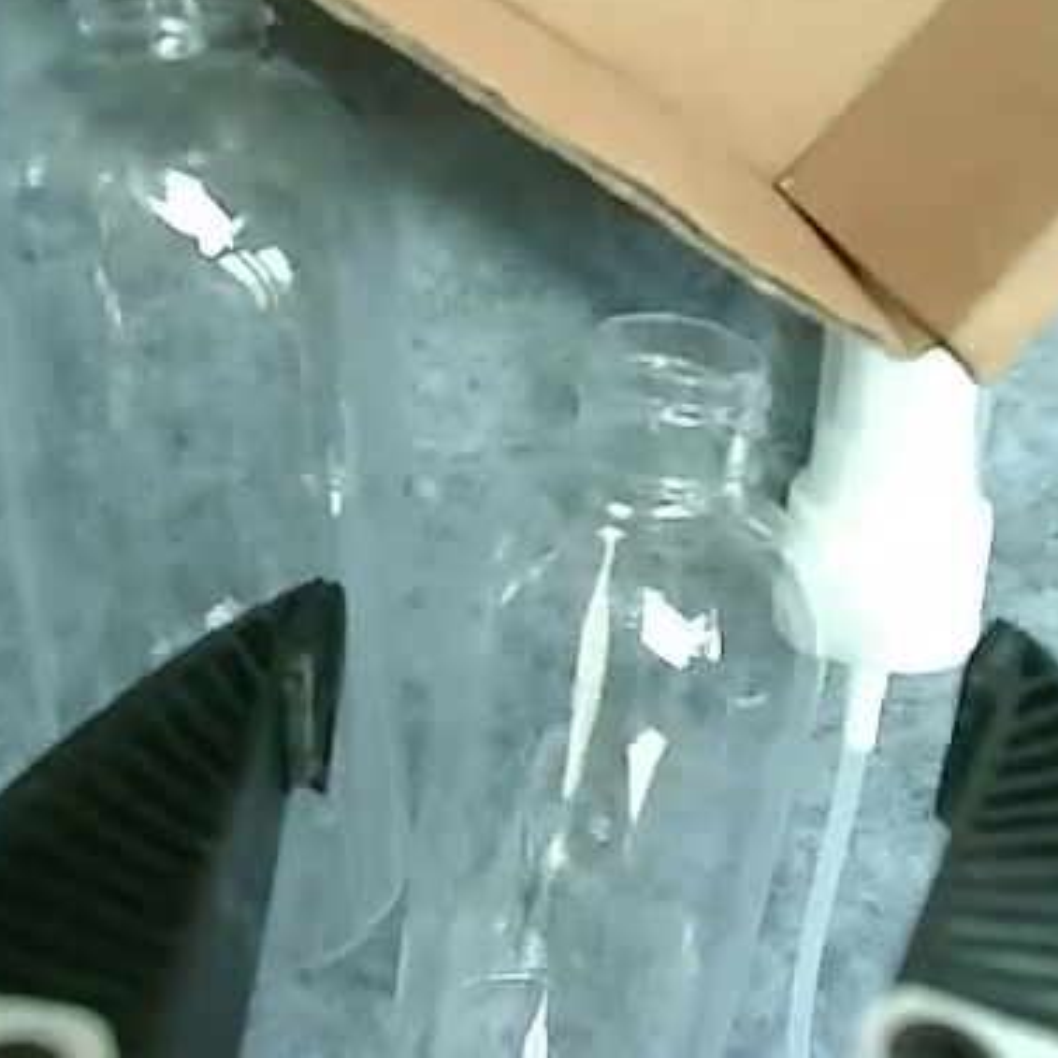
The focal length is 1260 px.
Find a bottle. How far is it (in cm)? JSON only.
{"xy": [615, 764], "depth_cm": 17.1}
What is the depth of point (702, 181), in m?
0.116
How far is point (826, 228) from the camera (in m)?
0.125
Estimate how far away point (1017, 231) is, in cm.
10.2
